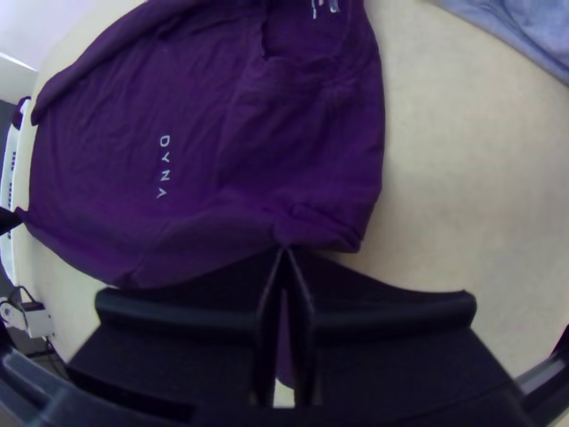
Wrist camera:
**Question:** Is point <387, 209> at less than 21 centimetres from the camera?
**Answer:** yes

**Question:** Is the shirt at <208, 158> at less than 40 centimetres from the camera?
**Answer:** yes

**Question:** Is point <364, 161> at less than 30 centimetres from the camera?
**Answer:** yes

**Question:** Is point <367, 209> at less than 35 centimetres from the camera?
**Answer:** yes

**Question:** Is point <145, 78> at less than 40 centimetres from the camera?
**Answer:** yes

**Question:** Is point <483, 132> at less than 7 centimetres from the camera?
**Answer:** no

